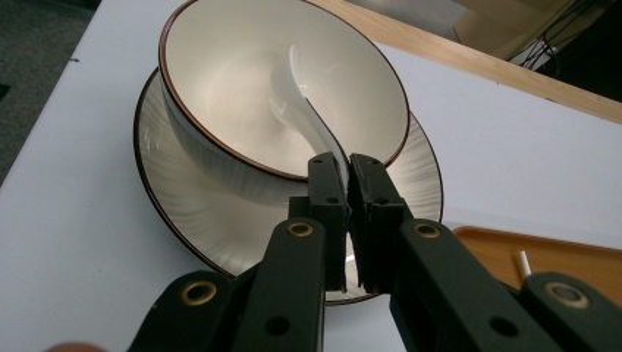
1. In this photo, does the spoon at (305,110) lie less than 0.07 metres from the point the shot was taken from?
nope
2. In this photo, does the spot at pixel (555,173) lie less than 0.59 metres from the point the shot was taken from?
yep
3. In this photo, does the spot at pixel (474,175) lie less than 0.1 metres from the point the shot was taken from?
nope
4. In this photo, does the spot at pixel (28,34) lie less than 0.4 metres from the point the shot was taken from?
nope
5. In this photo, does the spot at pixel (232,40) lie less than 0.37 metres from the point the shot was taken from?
yep
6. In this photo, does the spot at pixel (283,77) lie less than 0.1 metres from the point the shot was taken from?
nope
